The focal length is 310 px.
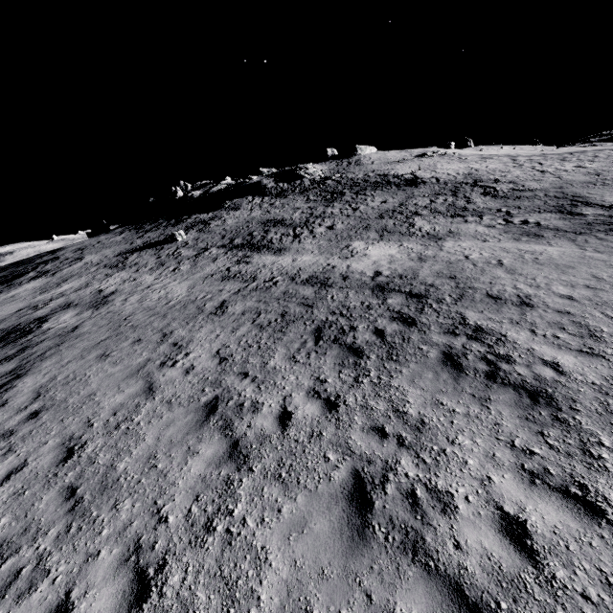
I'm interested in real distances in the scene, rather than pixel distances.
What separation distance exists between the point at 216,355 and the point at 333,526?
21.6 feet

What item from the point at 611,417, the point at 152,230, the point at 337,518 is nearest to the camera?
the point at 337,518

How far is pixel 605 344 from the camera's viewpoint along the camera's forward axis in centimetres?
701

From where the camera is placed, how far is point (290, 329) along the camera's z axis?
34.6 feet

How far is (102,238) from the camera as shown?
53.2 m

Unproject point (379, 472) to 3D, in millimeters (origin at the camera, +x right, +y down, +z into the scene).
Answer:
(1169, 2652, 4891)

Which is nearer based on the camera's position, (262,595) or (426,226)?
(262,595)

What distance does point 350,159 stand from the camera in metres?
60.4

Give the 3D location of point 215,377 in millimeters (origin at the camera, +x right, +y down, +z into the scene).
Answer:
(-2560, 1997, 8578)

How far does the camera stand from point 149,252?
3262cm

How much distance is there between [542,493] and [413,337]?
4774mm

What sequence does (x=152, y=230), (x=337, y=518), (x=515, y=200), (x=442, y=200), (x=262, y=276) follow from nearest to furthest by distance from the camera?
(x=337, y=518) → (x=262, y=276) → (x=515, y=200) → (x=442, y=200) → (x=152, y=230)

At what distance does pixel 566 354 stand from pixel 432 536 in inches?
215

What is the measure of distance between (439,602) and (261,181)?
187 ft

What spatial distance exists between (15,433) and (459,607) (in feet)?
33.0

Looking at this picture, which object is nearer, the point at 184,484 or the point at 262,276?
the point at 184,484

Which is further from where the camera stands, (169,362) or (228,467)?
(169,362)

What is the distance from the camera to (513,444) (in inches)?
196

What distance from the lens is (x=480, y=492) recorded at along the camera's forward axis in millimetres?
4324

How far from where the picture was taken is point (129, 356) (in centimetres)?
1077

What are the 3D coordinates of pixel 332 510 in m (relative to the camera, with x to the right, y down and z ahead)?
(0.38, 2.96, 4.44)

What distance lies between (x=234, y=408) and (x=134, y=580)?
336 cm

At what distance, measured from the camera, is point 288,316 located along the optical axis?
11.6 meters
